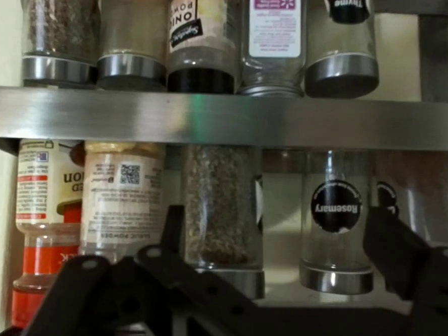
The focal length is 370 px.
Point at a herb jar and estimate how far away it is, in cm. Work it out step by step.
Position in the image: (131, 62)
Edge pixels: (101, 43), (165, 45)
Size in the image = sqrt((165 - 101)^2 + (45 - 43)^2) = 64 px
True size: about 4.0 cm
Depth = focal length * true size / size in the image = 370 * 4.0 / 64 = 23.1 cm
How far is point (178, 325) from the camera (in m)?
0.099
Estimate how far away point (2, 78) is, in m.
0.241
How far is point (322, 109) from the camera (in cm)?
18.1
